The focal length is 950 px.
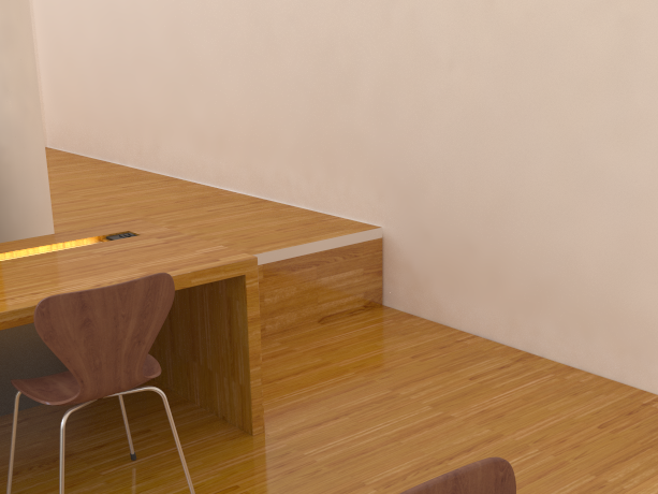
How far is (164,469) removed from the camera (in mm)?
2895

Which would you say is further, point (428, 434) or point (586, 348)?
point (586, 348)

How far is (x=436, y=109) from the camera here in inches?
158

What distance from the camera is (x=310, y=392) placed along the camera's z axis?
3467 mm

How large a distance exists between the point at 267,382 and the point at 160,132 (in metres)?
2.68

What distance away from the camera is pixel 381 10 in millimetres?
4169

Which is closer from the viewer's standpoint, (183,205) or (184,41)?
(183,205)

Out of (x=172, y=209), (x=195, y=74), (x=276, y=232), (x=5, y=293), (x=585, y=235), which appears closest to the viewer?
(x=5, y=293)

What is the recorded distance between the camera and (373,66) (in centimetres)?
427

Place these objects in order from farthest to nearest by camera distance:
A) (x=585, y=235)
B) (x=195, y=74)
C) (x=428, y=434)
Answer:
1. (x=195, y=74)
2. (x=585, y=235)
3. (x=428, y=434)

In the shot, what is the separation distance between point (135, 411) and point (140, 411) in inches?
0.6

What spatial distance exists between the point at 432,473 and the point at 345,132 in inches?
81.1

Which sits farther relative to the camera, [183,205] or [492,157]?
[183,205]

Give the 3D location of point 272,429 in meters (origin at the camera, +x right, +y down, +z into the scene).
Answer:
(-0.19, 0.61, 3.17)

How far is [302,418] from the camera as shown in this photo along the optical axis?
325cm

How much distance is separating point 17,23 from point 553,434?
8.05ft

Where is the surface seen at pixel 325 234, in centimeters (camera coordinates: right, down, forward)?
(-1, -5, 427)

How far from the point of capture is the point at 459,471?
4.59 feet

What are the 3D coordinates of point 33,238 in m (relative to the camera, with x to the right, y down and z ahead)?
(-1.02, -0.03, 3.29)

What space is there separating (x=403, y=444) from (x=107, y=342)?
3.55ft

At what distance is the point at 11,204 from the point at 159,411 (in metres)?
1.05

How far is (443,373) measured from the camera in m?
3.63

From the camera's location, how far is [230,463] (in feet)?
9.61
